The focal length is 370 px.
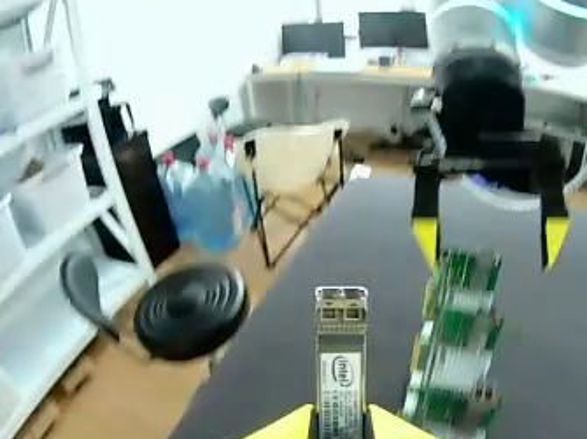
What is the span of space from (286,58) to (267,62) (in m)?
0.206

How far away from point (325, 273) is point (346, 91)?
9.437 feet

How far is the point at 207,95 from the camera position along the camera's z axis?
2602 millimetres

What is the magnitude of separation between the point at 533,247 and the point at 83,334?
62.41 inches

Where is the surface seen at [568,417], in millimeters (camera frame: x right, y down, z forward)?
(293, 205, 270)

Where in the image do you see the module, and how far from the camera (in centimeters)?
(339,368), 10.5 centimeters

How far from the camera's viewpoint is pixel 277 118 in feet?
10.917

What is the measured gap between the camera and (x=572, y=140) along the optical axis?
83.30 inches

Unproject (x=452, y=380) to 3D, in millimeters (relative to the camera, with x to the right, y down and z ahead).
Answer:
(142, 143, 286)

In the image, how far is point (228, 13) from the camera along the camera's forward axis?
2.556 meters

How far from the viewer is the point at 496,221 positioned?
1.986ft

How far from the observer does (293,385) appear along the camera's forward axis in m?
0.378

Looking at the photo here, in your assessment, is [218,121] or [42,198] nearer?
[42,198]

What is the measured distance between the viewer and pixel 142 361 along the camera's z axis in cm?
137.0

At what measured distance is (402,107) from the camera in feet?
9.704

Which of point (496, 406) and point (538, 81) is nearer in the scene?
point (496, 406)

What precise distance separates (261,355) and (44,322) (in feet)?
4.990

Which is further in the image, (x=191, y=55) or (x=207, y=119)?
(x=207, y=119)
